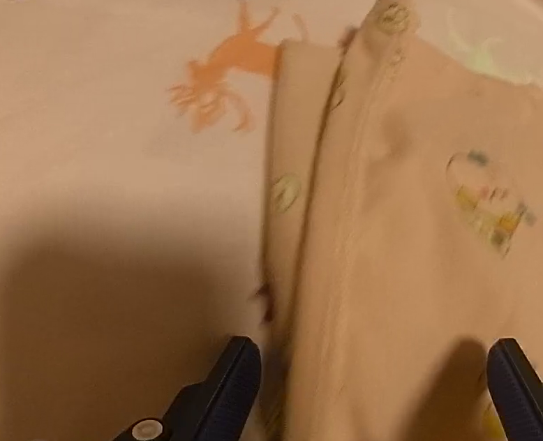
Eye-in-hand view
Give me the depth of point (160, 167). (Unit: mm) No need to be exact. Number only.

132

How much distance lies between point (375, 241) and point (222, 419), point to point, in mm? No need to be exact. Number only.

73

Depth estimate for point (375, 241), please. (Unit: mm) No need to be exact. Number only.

131

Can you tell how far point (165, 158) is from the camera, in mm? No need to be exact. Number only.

134

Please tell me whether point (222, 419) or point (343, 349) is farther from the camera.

point (343, 349)

